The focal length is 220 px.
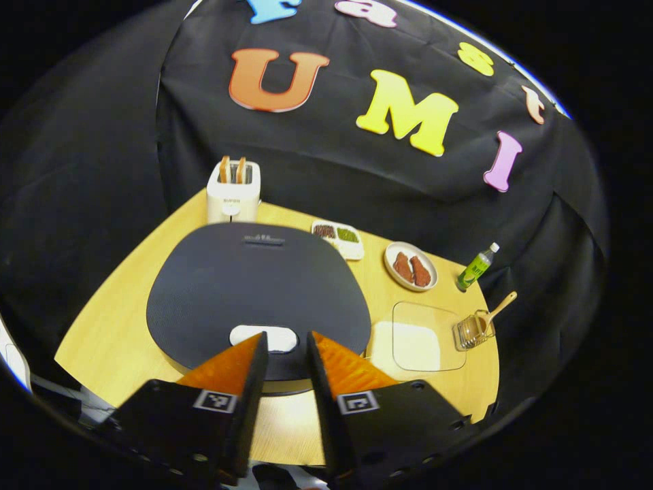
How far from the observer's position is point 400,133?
23.55 inches

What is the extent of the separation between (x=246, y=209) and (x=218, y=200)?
6.4 centimetres

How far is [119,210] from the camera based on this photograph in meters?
0.498

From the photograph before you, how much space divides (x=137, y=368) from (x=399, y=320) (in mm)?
499

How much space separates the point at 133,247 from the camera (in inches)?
24.64

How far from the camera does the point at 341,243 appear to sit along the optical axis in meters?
0.591

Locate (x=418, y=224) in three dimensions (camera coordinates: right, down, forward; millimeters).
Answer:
(380, -95, 830)

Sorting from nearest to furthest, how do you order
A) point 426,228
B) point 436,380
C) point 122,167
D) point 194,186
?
1. point 436,380
2. point 122,167
3. point 194,186
4. point 426,228

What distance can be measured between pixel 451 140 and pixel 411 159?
0.188 meters

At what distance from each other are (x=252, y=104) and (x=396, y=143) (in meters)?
0.492

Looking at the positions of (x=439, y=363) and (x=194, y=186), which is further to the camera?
(x=194, y=186)

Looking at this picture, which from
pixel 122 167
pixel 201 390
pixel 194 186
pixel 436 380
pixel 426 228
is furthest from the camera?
pixel 426 228

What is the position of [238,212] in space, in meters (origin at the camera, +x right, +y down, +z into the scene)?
(-0.182, -0.078, 0.420)

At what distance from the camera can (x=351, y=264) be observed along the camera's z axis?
1.838 ft

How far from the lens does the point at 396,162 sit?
0.665 m

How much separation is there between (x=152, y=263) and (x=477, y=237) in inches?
44.39

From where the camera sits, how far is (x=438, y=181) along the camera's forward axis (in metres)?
0.694

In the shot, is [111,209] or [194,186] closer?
[111,209]

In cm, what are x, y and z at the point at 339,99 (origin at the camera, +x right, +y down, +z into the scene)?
(6.0, -51.2, 53.5)

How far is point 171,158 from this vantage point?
615mm

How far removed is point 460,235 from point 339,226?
22.30 inches

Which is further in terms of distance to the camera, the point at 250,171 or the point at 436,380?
the point at 250,171

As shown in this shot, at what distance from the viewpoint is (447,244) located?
85.0 cm
